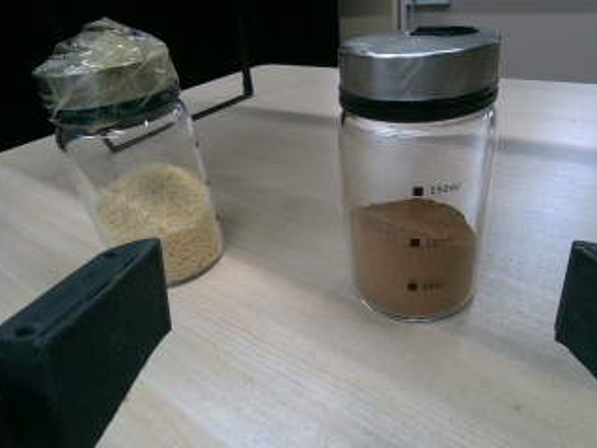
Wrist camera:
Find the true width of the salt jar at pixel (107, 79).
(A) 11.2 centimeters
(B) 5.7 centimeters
B
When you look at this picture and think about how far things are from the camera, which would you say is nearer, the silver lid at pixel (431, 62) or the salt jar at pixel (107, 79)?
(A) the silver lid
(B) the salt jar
A
